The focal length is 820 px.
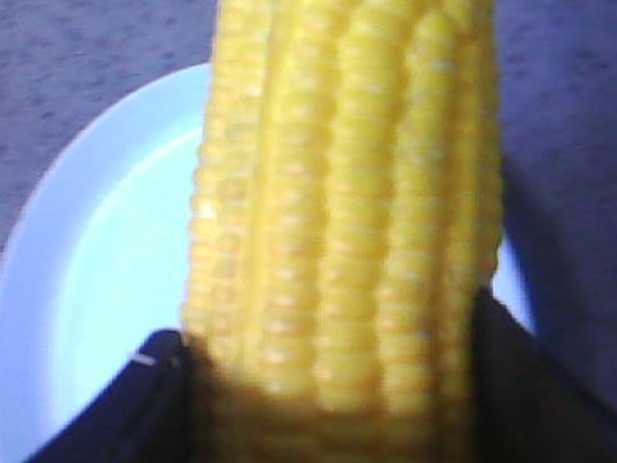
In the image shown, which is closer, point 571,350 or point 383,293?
point 383,293

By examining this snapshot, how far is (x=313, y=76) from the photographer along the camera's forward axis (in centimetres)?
10.1

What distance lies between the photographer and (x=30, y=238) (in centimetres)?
28.9

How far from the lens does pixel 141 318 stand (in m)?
0.28

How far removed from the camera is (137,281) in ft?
0.93

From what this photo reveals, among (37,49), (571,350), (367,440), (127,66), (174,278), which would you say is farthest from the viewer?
(37,49)

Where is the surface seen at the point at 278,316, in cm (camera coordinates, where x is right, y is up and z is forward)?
(-0.4, -1.0, 10.0)

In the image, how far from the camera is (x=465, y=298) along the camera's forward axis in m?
0.10

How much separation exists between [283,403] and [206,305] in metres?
0.02

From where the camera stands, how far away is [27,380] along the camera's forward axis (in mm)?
285

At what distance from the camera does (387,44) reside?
0.10 meters

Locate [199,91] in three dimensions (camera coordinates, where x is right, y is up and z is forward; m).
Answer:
(-0.036, 0.047, 0.271)

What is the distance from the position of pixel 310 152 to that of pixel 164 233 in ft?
0.62

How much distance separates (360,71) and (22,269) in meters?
0.22

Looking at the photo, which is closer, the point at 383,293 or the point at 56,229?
the point at 383,293

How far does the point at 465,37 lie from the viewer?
10.5 cm

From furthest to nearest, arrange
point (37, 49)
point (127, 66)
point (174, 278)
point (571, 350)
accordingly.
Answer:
point (37, 49) > point (127, 66) > point (174, 278) > point (571, 350)

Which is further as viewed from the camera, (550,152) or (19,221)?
(19,221)

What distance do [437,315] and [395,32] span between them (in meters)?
0.04

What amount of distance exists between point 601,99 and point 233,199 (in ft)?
0.52

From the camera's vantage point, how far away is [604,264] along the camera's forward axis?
0.22 m

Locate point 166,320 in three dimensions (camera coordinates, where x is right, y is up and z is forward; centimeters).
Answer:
(-4.7, -2.9, 27.5)

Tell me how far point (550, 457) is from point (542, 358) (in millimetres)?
11
